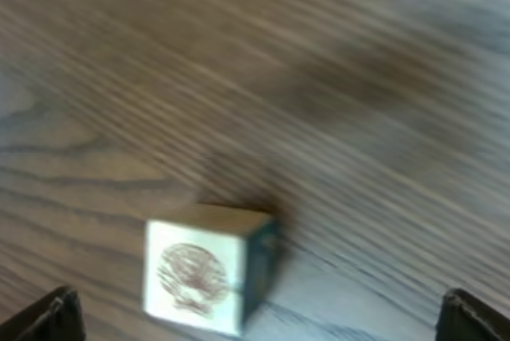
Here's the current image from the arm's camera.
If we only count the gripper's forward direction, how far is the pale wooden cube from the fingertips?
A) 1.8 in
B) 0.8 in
A
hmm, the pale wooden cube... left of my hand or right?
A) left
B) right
A
